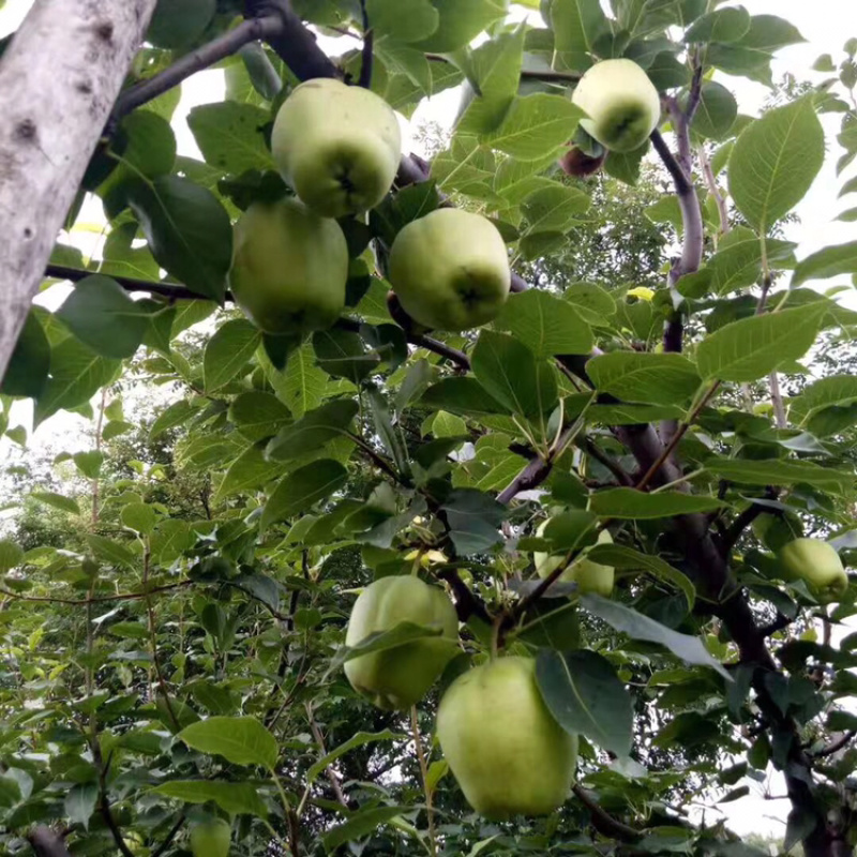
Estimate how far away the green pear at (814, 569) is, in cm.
102.7
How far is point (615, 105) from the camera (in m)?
0.967
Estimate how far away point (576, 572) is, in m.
0.905
